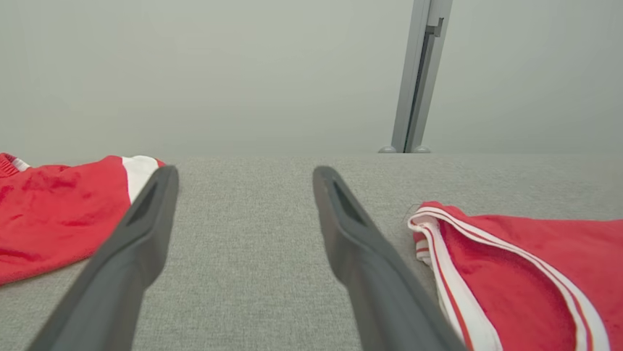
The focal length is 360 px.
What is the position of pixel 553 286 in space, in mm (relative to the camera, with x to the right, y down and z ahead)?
(147, 67, 241)

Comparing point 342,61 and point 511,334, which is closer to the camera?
point 511,334

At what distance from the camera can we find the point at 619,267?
255 millimetres

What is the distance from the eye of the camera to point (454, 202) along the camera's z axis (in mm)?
372

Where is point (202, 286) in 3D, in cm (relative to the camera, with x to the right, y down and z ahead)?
(-8.0, 8.3, 25.7)

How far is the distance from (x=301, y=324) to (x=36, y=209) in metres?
0.25

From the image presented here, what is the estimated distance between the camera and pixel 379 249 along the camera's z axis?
7.8cm

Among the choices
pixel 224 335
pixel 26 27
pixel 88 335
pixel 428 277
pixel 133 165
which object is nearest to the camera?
pixel 88 335

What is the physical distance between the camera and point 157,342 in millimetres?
218

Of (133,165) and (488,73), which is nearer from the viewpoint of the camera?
(133,165)

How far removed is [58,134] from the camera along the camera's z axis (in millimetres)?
720

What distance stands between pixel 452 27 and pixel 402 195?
0.46 m

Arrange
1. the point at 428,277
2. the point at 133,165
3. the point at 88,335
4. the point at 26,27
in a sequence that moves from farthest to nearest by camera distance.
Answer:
1. the point at 26,27
2. the point at 133,165
3. the point at 428,277
4. the point at 88,335

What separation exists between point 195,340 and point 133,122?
2.068 feet

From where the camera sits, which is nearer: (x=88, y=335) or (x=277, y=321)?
(x=88, y=335)

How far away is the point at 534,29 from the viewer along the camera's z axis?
703mm

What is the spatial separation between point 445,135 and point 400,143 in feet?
0.30

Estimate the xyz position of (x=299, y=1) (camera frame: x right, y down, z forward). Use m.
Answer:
(-0.021, -0.319, 0.638)

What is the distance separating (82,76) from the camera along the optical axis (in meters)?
0.66

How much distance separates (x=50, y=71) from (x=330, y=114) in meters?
0.60

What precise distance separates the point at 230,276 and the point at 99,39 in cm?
61.3

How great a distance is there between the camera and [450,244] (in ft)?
0.92

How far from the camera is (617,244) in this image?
10.87 inches
